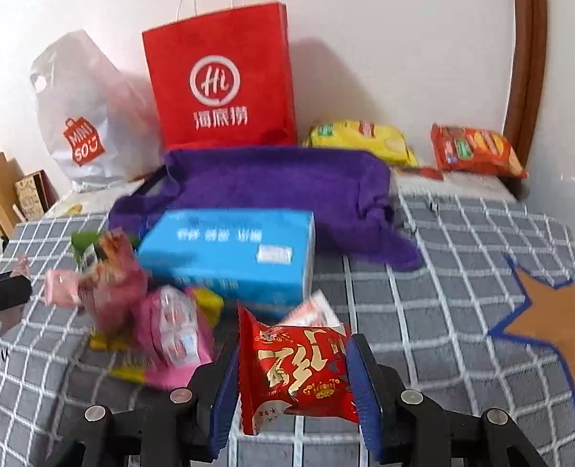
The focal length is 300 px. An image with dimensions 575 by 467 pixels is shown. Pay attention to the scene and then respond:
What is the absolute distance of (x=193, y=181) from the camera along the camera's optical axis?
45.3cm

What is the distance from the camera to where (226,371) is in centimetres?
8.6

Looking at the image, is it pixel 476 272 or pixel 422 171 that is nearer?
pixel 476 272

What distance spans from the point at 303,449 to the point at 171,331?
0.11 metres

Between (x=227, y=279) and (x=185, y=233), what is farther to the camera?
(x=185, y=233)

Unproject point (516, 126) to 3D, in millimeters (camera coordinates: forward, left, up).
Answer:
(453, -476, 243)

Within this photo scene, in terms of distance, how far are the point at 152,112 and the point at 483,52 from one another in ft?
2.12

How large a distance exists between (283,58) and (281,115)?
0.09 metres

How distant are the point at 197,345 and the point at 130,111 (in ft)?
1.53

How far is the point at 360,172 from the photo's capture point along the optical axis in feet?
1.33

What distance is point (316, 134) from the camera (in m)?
0.47

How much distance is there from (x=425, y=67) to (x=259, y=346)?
0.57 metres

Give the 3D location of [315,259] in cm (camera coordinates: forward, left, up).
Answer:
(29.4, -2.8, -2.6)

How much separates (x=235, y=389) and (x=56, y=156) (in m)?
0.63

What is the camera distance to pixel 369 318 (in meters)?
0.23

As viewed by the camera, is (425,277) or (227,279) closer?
(227,279)

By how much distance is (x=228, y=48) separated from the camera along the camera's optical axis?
37.5 cm

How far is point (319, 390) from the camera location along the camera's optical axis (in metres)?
0.10

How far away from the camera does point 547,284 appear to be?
0.766 feet

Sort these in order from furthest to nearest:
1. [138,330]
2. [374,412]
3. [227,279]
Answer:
[227,279], [138,330], [374,412]

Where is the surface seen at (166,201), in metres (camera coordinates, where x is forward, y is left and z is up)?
(0.404, 0.176, 0.049)

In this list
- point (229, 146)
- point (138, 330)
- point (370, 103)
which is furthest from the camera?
point (370, 103)

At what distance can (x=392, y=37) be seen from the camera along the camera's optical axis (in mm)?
425
